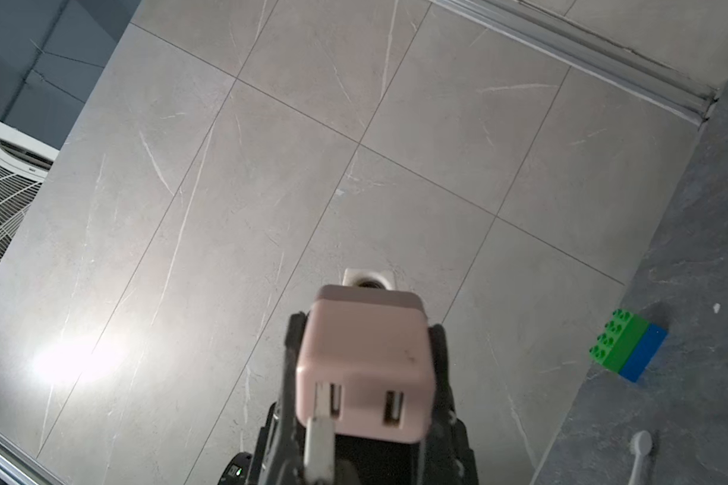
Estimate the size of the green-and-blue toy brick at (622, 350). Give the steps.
Physical span ≈ 6.5 cm
Opposite edges: (610, 371), (643, 318)
Span in the image = √((643 − 610)² + (371 − 318)²) = 62 px
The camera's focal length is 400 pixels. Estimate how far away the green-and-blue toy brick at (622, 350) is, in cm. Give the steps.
Distance from the camera = focal length × physical span ÷ span in the image = 400 × 6.5 ÷ 62 = 41.9 cm
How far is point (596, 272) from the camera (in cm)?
61.9
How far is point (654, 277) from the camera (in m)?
0.495
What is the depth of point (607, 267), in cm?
61.8
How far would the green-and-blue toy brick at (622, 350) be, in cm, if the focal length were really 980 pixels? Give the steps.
Distance from the camera = focal length × physical span ÷ span in the image = 980 × 6.5 ÷ 62 = 102.7 cm
